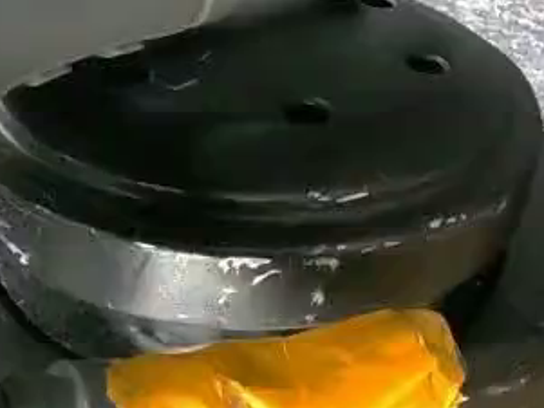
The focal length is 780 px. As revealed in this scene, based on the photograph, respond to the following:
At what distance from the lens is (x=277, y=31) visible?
0.076m

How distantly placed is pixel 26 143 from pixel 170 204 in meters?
0.013

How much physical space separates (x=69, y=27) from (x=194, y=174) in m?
0.025

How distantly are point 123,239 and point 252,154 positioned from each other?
0.011m

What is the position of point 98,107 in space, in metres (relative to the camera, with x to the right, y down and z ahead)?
(-0.013, -0.008, 0.066)

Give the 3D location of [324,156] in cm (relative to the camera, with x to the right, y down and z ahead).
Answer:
(0.4, -0.4, 6.2)

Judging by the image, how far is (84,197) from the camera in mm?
61

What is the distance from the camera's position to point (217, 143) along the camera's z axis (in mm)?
63

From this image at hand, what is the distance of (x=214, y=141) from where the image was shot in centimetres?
6.3

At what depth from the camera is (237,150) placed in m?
0.062

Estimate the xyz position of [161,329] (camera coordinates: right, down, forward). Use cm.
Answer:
(-0.8, 1.0, 6.6)

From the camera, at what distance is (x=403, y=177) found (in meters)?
0.061

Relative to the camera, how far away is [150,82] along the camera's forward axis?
6.8cm

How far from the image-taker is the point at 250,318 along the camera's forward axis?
0.064m

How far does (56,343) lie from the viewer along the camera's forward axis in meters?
0.073
